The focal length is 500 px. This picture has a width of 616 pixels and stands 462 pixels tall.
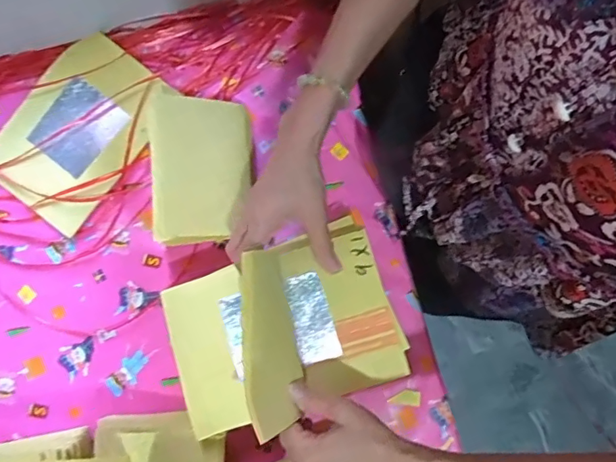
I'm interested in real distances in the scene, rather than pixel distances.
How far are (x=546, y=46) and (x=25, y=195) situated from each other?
24.18 inches

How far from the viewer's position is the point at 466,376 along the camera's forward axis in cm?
132.9

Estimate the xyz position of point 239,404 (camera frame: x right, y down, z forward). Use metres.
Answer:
(-0.073, 0.184, 0.526)

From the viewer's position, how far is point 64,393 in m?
0.608

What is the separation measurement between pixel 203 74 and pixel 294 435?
462 millimetres

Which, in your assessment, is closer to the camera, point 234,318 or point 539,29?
point 539,29

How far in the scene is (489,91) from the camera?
0.339 metres

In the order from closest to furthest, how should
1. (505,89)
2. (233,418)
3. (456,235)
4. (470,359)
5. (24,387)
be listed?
(505,89), (456,235), (233,418), (24,387), (470,359)

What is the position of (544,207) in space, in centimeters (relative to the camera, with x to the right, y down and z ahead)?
(14.5, -1.4, 30.3)

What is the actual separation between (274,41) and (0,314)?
496mm

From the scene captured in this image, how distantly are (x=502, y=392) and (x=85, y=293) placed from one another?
3.749ft

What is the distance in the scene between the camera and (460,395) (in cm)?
131.9

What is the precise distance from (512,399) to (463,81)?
3.952 feet

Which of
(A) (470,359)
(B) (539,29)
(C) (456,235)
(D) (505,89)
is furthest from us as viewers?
(A) (470,359)

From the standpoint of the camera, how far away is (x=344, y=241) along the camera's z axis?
0.543 meters

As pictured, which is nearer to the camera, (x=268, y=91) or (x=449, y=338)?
(x=268, y=91)

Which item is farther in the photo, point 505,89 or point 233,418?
point 233,418

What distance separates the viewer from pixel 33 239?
0.638 m

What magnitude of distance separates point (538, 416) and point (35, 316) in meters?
1.272

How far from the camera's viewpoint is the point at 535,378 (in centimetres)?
135.3

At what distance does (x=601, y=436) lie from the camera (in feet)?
4.323

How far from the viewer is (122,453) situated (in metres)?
0.518

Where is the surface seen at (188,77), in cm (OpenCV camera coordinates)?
(-15.9, -20.3, 65.7)
